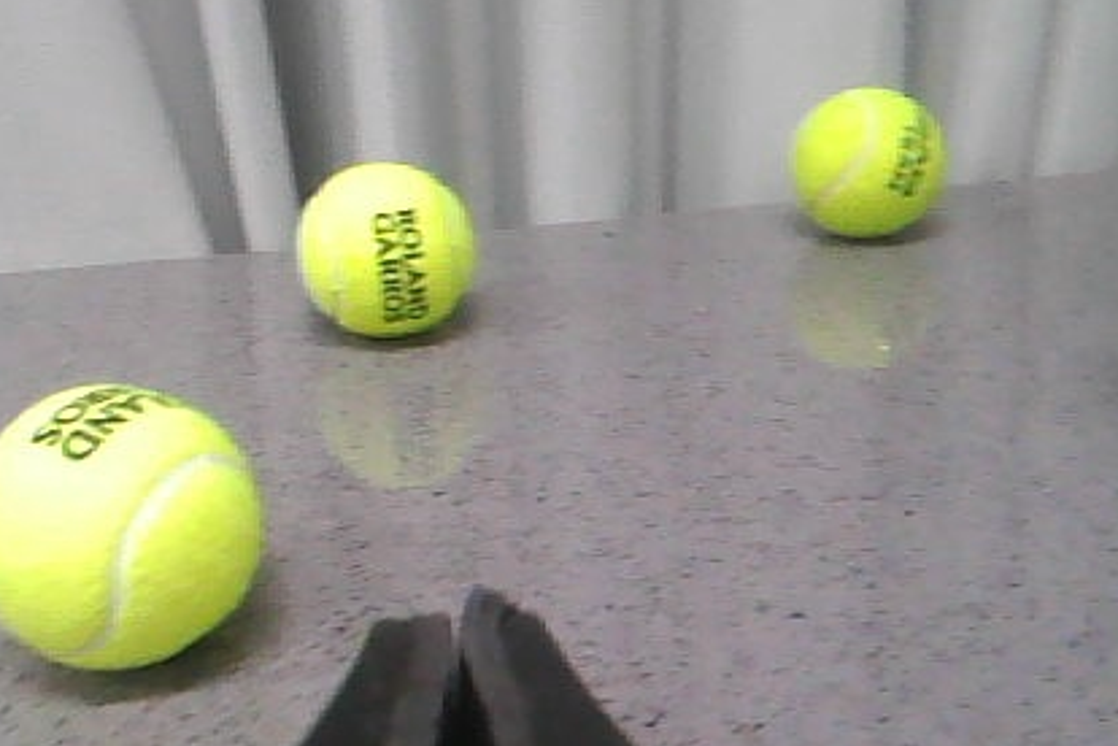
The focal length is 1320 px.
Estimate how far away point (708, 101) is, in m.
0.668
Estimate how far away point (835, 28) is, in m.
0.639
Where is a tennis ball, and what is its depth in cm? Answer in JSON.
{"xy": [112, 523], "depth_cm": 28.7}
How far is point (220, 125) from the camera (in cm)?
62.7
